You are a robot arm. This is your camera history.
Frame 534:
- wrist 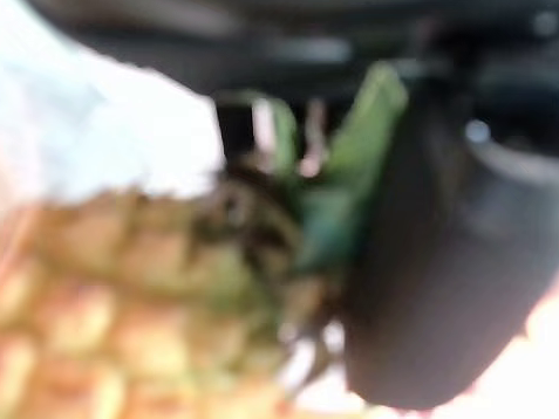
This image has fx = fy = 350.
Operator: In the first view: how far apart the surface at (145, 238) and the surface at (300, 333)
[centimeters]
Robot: 3.5 centimetres or so.
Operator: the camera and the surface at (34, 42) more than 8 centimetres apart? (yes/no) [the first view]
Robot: yes
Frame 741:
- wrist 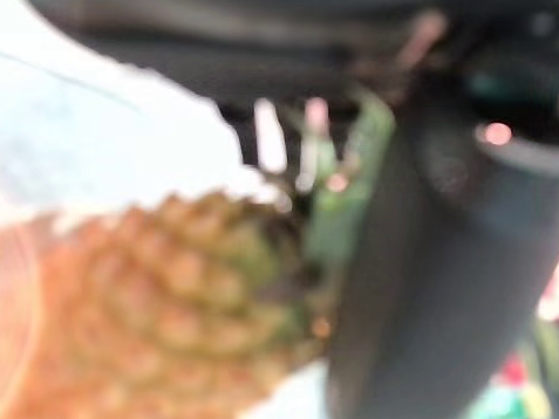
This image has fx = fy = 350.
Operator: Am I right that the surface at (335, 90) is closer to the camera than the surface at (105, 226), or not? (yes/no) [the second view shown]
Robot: yes
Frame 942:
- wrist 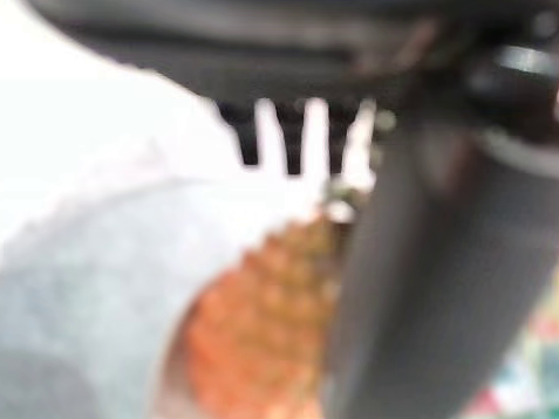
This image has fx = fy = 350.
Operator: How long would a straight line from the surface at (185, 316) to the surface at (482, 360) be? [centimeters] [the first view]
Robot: ~5.2 centimetres
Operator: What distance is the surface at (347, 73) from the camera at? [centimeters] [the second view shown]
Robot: Around 5.7 centimetres.
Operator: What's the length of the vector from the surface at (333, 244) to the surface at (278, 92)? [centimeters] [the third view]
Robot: They're about 8.5 centimetres apart.
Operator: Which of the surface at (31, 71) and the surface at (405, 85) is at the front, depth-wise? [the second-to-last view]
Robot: The surface at (405, 85), by the look of it.
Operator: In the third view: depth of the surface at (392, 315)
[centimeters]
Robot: 6.3 centimetres.
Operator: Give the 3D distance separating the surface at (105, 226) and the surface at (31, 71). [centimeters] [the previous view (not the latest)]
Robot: About 12.5 centimetres, straight-line.
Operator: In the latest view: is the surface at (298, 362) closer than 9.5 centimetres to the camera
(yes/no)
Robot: no
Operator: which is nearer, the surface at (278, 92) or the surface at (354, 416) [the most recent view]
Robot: I'd say the surface at (278, 92).
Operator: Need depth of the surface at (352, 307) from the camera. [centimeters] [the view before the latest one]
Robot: Approximately 6.7 centimetres.
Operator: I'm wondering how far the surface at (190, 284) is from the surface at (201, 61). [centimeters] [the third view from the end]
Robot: ~3.9 centimetres
